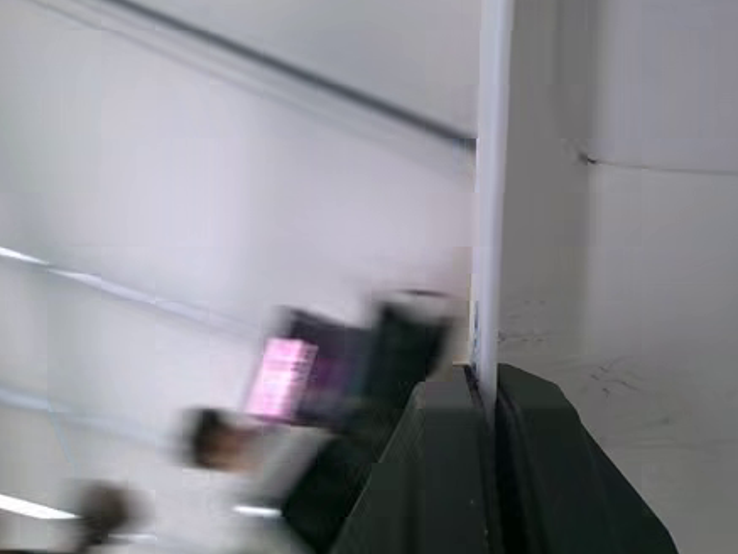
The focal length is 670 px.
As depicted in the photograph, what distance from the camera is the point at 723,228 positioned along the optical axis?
117mm

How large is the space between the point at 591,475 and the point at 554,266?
0.056 meters

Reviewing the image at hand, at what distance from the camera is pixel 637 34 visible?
0.121 metres

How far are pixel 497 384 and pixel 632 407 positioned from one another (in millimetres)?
41

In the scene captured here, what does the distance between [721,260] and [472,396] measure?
0.062m

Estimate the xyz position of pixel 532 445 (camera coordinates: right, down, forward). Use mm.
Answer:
(18, 18, 70)

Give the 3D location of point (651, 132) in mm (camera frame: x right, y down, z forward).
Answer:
(51, -26, 119)

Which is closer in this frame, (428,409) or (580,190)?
(428,409)

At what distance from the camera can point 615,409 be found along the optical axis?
11.2 cm

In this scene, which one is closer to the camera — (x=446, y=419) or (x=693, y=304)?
(x=446, y=419)

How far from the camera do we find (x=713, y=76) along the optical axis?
0.392ft

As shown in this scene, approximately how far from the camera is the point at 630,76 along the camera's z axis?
12.0 cm

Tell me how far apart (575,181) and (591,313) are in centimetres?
2.4

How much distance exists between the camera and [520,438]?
72 millimetres

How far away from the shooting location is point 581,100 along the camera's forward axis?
0.121m

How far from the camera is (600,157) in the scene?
0.119 m

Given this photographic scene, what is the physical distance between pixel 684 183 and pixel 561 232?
0.024 meters

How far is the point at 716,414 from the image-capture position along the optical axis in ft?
0.366

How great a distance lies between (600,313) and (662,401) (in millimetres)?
19

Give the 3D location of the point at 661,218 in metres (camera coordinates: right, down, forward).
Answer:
(0.053, -0.010, 0.117)

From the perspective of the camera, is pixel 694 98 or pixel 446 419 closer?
pixel 446 419
